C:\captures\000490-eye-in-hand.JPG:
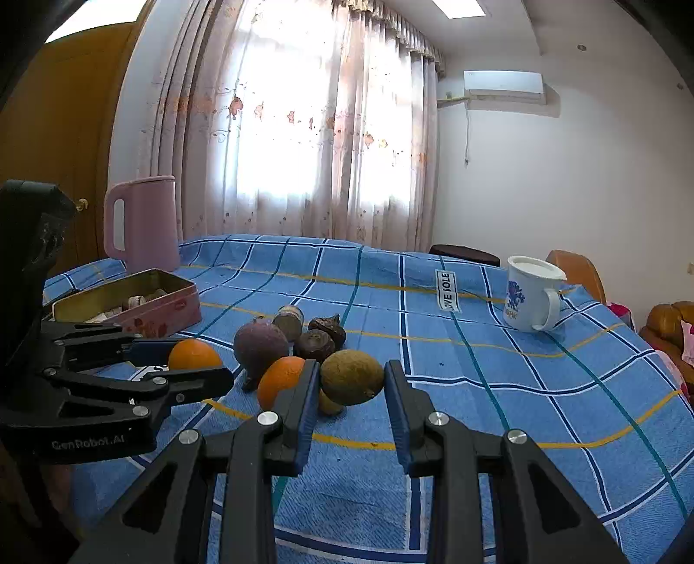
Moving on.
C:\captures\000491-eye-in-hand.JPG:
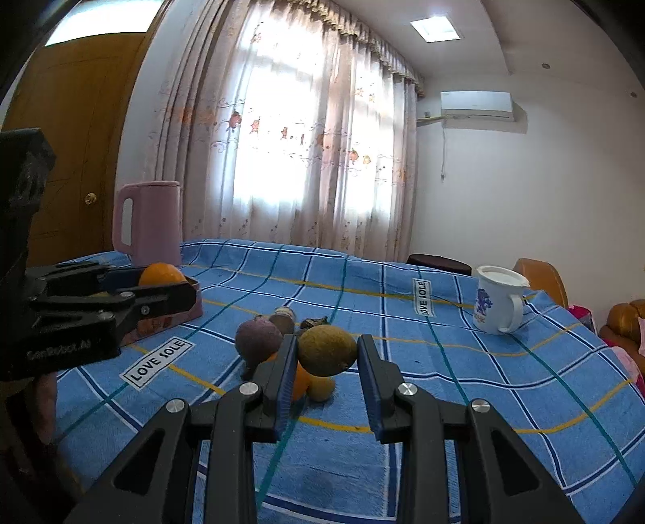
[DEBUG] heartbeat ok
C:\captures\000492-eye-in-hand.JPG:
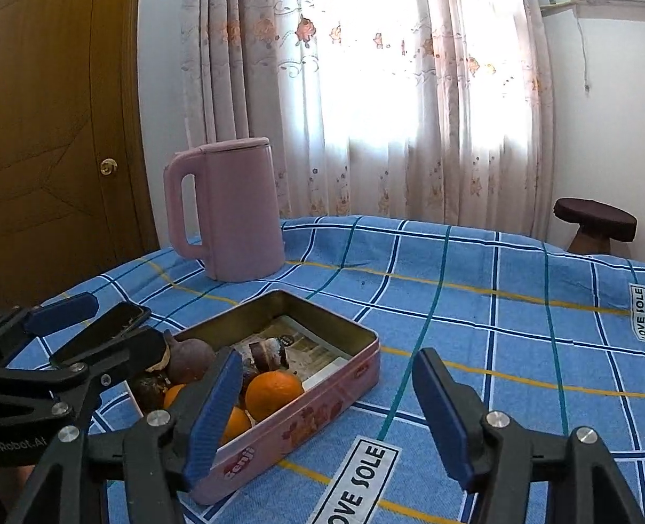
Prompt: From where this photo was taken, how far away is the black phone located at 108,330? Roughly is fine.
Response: 37 cm.

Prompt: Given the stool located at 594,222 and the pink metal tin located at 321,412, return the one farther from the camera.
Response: The stool.

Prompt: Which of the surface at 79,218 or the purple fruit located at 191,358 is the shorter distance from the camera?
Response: The purple fruit located at 191,358.

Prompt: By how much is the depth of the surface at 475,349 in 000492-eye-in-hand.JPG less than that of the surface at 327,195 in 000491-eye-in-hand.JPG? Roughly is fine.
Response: 133 cm.

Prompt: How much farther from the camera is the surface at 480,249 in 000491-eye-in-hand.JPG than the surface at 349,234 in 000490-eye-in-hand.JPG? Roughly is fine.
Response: 33 cm.

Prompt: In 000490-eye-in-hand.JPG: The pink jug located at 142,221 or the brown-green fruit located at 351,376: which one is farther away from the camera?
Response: The pink jug.

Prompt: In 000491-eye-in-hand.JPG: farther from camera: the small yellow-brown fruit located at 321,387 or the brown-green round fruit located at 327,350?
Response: The small yellow-brown fruit.

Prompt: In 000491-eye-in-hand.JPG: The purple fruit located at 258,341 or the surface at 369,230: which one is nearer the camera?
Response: The purple fruit located at 258,341.

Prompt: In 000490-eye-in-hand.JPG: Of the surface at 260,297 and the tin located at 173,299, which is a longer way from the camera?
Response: The surface at 260,297.

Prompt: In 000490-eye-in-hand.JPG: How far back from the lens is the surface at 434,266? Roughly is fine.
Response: 46 cm.

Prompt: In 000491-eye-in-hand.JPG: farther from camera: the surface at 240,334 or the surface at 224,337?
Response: The surface at 224,337.

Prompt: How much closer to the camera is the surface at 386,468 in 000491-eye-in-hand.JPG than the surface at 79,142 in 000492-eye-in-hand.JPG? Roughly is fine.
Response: 69 cm.

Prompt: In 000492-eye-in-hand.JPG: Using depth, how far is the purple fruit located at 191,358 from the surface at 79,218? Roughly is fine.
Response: 97 cm.

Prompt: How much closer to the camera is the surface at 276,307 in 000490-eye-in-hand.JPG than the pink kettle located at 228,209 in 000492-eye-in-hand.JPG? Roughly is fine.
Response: 11 cm.

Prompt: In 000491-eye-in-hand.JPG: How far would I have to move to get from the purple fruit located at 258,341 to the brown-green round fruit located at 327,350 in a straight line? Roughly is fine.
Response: 13 cm.

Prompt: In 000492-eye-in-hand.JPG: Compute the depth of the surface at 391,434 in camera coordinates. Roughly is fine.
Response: 23 cm.

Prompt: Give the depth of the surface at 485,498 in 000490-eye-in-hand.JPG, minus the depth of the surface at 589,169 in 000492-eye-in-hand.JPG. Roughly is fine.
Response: -164 cm.

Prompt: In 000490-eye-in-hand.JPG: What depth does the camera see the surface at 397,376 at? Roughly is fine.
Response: 10 cm.

